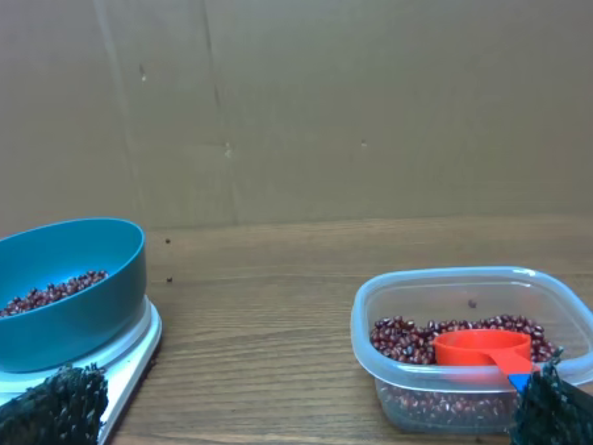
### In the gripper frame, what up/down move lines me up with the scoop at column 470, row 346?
down 12 centimeters

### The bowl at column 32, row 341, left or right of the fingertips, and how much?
left 20 centimeters

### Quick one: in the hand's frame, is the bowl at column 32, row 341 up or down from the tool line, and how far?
down 12 centimeters

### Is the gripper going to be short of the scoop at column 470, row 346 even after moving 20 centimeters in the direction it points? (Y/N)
N

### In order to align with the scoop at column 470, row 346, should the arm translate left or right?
right

